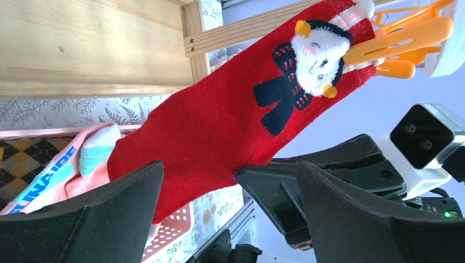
From the camera's view, can you rule out the orange clip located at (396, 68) being to the left of the red sock located at (220, 127)?
Yes.

If this image were spun half a turn, would the gripper appear left of the orange clip?
No.

